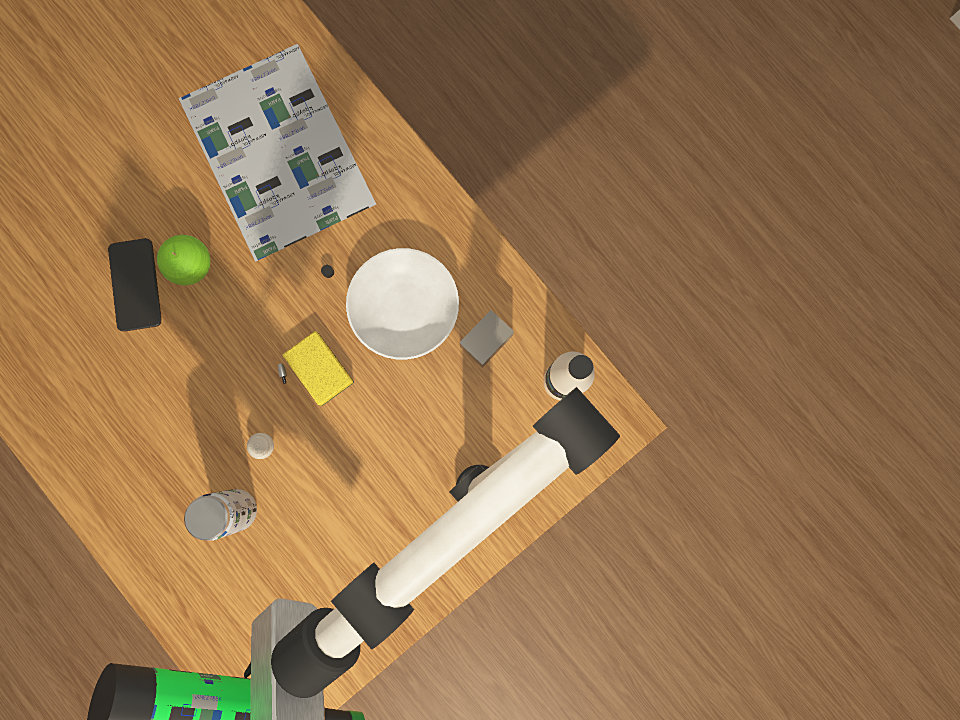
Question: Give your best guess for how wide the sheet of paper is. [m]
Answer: Something like 0.21 m.

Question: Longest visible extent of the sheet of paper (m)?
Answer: It measures roughly 0.30 m.

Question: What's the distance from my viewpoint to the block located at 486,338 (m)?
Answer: Maybe 1.22 m.

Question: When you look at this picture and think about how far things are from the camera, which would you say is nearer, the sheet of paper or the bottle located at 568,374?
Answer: The bottle is nearer the lens.

